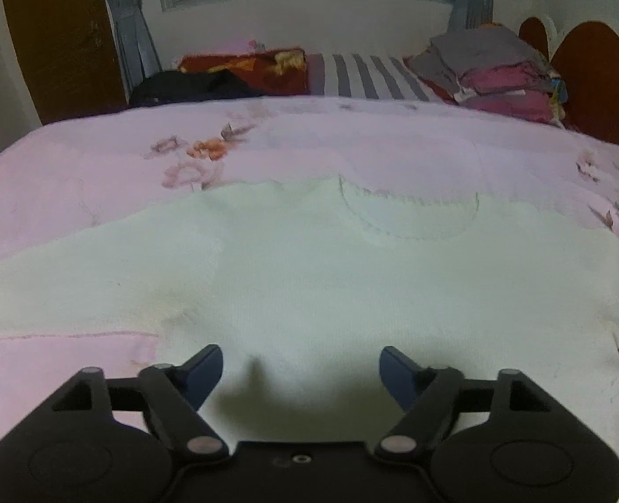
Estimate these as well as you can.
### Would the striped pillow at (368, 77) be more than 200 centimeters from the camera in this shot? Answer in JSON.
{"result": false}

### So which is further, the spot at (232, 64) or the pink floral bed at (90, 172)? Answer in JSON.
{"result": "spot at (232, 64)"}

### How far is the pale cream sweater at (355, 278) from where the picture was taken, in centimeters? A rough figure will do. Answer in JSON.
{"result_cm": 24}

### I'd like the distance from the camera to the spot at (197, 451). (in centimeters) A rough figure will do. Answer in JSON.
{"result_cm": 5}

### distance camera the spot at (88, 31)
(in centimeters) A rough figure will do. Answer in JSON.
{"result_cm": 132}

### Which one is farther, camera-wise: the spot at (145, 338) or the spot at (557, 162)? Answer in JSON.
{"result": "spot at (557, 162)"}

